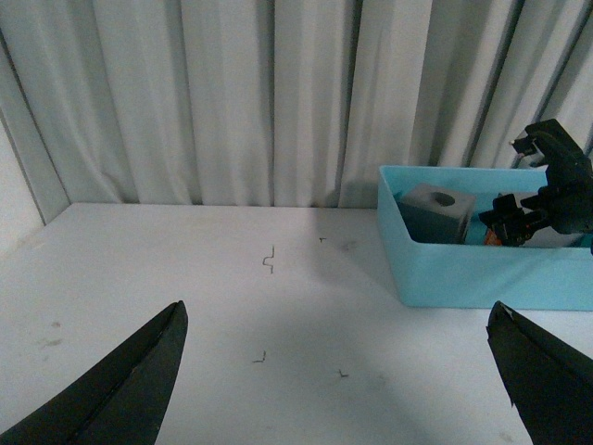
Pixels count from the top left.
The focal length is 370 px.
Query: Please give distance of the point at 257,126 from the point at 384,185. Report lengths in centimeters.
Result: 22.7 centimetres
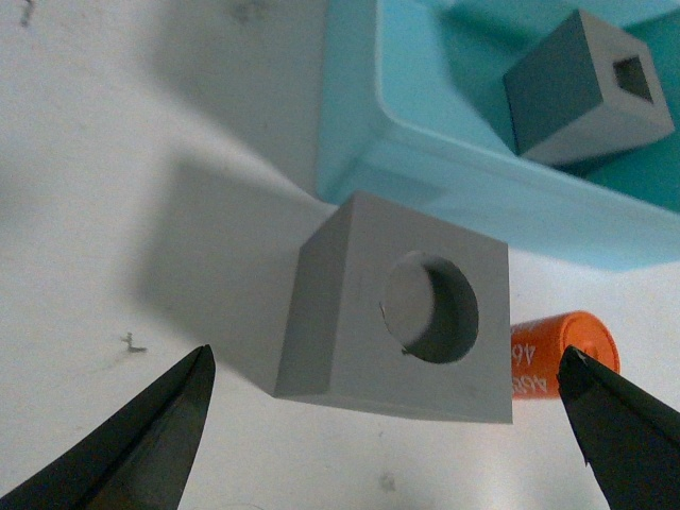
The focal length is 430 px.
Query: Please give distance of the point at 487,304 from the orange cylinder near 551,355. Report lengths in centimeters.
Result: 5.4 centimetres
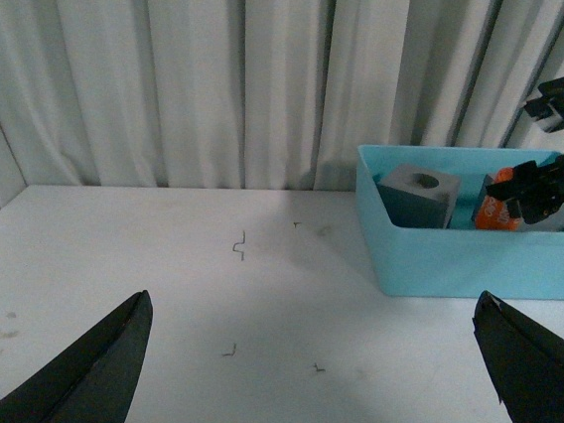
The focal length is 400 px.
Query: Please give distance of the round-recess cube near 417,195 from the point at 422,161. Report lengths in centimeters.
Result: 12.8 centimetres
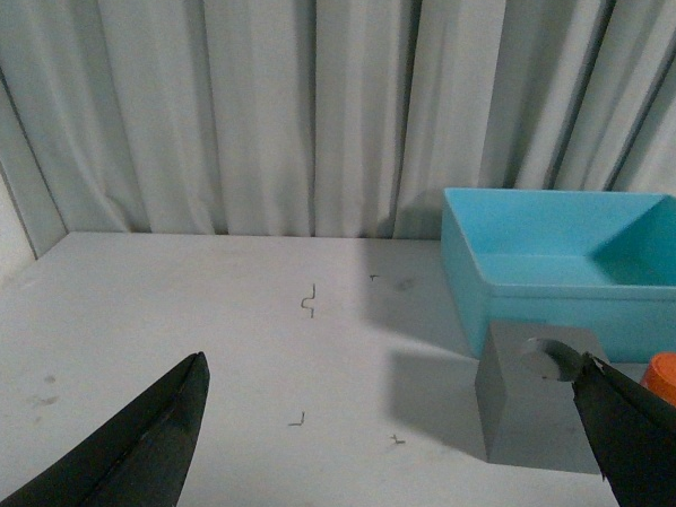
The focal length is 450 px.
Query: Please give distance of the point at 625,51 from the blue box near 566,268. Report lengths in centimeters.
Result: 27.8 centimetres
